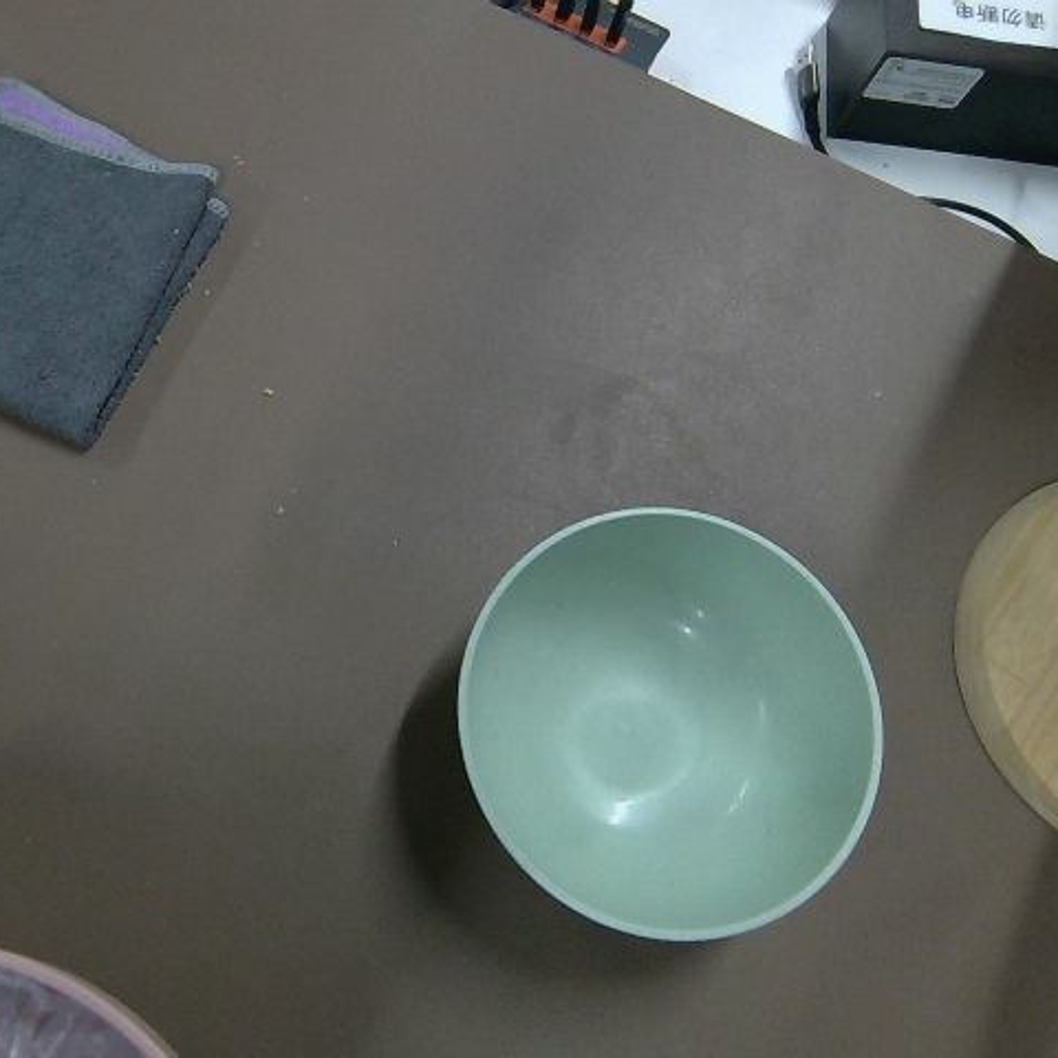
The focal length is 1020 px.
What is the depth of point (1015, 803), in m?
0.373
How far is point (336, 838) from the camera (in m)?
0.361
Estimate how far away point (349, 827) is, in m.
0.362
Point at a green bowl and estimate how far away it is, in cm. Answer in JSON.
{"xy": [673, 715], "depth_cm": 36.7}
